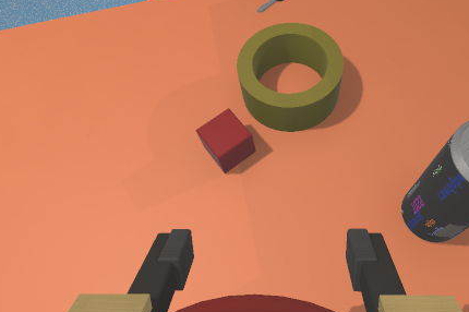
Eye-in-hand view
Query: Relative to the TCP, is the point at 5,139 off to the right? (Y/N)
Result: N.
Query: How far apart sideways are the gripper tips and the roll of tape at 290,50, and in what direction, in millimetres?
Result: It comes to 14 millimetres to the right.
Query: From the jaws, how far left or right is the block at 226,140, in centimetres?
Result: Looks like 4.7 centimetres to the left.
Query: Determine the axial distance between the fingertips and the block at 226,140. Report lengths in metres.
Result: 0.192 metres more.
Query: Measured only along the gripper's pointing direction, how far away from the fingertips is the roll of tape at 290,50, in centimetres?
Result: Approx. 29.2 centimetres.
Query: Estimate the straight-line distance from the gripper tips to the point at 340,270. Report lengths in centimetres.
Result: Estimated at 19.3 centimetres.
